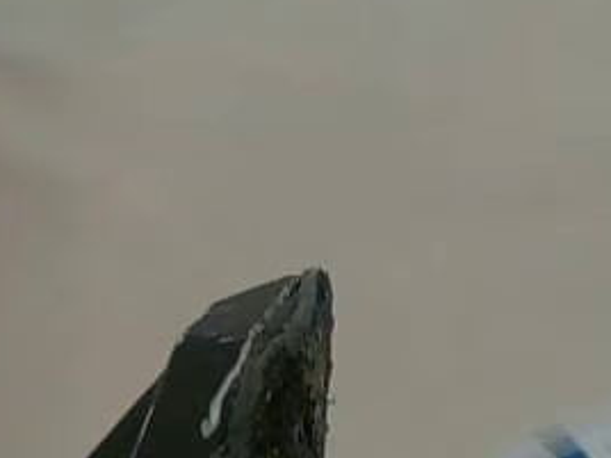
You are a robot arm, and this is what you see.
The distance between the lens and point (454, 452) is 262 mm.
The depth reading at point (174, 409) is 75 mm.
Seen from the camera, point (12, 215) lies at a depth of 434 mm.
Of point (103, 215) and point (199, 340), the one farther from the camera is point (103, 215).
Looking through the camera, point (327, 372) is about 112 mm away.
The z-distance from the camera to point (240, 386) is 76 mm.
